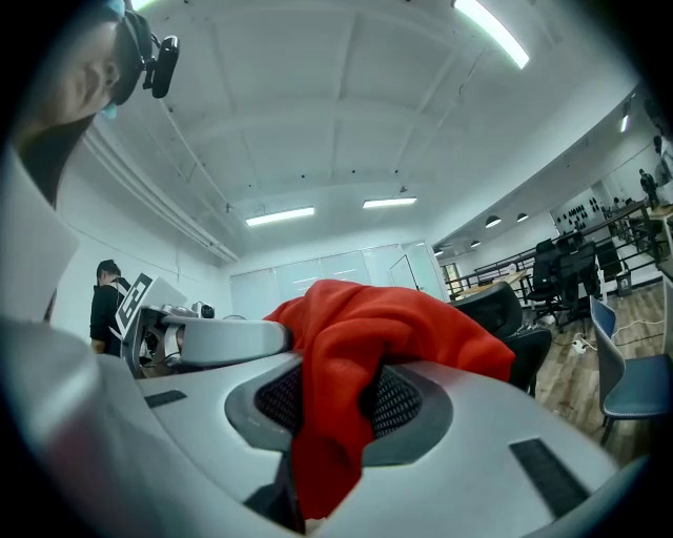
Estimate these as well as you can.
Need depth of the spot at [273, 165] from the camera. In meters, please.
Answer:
2.583 m
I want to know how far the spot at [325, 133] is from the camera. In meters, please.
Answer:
2.234 m
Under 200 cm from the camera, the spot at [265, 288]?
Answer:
nope
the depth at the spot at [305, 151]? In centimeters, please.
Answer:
248.8 cm
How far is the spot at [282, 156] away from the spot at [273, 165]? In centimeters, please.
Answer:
26.2 cm
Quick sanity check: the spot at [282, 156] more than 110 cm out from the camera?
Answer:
yep
